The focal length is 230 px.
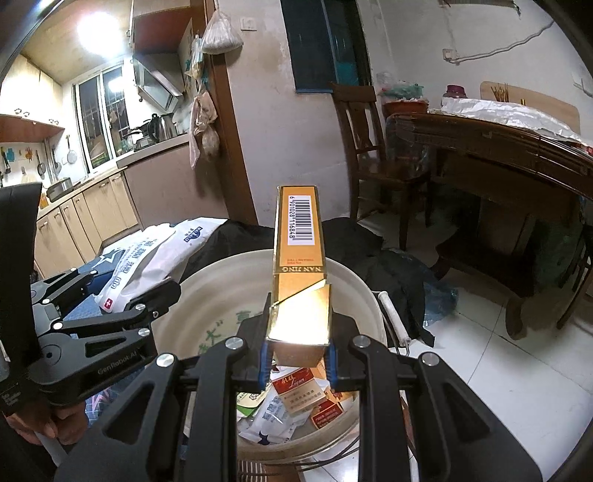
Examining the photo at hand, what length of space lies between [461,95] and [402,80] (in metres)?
0.471

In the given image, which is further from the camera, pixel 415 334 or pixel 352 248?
pixel 352 248

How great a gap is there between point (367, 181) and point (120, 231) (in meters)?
2.655

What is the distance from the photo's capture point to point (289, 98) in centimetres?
96.2

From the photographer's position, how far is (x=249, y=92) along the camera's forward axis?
2.745 feet

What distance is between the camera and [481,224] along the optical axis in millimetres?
728

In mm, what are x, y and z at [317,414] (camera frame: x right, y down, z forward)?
(25, 234, 248)

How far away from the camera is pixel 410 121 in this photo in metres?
0.432

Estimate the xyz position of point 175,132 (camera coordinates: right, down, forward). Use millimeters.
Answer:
(-818, -739, 1206)

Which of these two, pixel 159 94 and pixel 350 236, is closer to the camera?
pixel 350 236

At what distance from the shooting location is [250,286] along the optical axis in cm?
32.2

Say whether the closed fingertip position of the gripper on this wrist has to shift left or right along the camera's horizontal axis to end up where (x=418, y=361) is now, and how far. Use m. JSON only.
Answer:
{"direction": "right", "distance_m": 0.041}

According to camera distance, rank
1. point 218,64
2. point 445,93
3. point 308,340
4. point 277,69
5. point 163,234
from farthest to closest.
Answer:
point 445,93 → point 277,69 → point 218,64 → point 163,234 → point 308,340

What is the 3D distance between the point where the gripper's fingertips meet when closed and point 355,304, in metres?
0.130

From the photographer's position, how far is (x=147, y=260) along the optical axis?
0.142m

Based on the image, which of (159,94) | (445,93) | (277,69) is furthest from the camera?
(159,94)

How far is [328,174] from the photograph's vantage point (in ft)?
4.207

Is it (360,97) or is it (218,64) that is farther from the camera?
(360,97)

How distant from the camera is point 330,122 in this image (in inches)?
45.45

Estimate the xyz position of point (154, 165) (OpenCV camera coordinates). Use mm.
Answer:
(-737, -404, 941)

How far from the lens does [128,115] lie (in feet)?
6.369

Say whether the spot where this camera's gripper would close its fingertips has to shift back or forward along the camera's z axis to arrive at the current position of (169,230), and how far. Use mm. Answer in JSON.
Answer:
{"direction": "forward", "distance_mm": 40}

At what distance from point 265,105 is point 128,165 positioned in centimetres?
74.7

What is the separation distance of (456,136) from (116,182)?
2.831m

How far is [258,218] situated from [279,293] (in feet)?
3.432

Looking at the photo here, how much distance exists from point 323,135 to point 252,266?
1088 millimetres

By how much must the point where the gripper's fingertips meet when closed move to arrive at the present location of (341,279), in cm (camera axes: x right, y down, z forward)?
(4.7, 0.3, 12.4)
